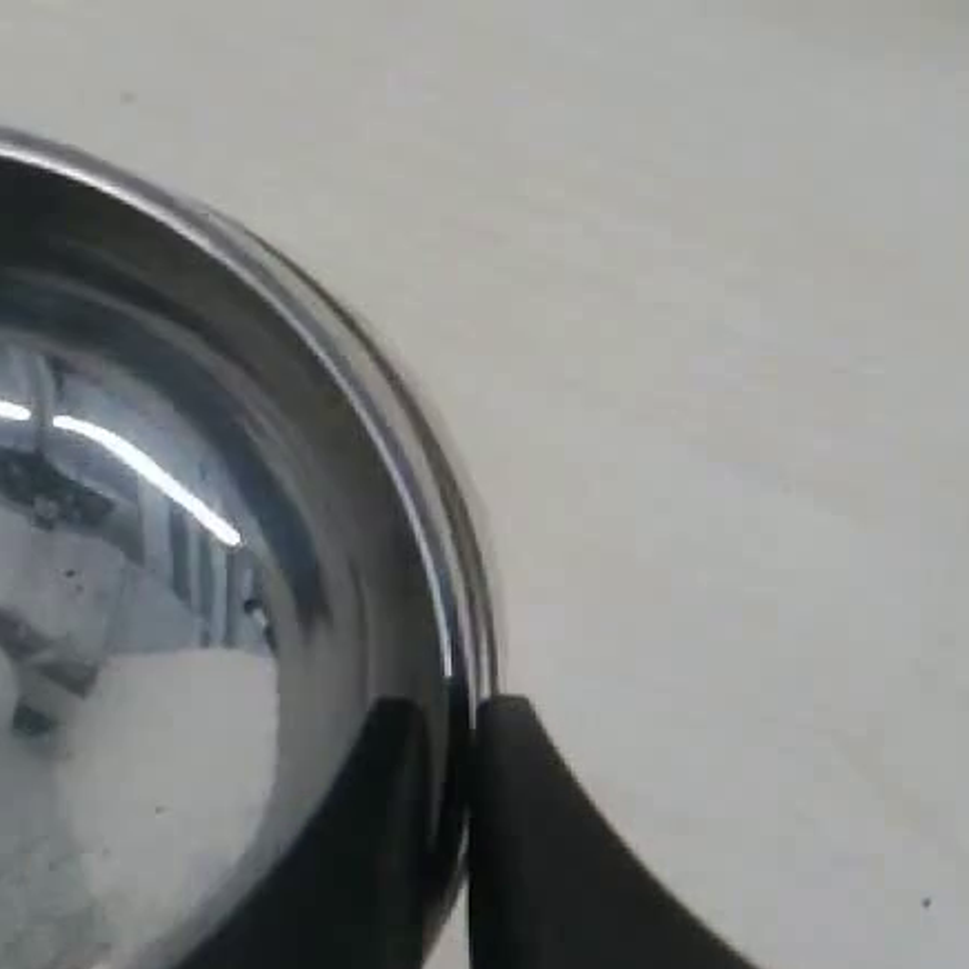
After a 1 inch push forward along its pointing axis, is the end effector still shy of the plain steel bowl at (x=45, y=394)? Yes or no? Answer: Yes.
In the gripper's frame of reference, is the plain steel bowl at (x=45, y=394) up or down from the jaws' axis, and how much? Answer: It's 2.9 centimeters up.
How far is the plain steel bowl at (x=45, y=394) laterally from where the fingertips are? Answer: It comes to 5.8 centimeters to the left.
